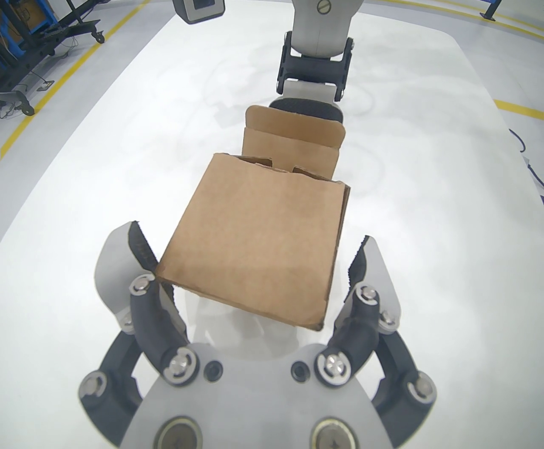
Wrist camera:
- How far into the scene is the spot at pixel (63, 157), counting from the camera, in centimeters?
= 22.8
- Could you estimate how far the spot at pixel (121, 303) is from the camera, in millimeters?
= 79
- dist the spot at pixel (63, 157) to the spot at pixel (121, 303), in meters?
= 0.260
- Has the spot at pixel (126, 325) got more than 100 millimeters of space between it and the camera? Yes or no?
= no
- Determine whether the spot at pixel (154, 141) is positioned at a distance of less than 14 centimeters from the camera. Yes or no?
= no
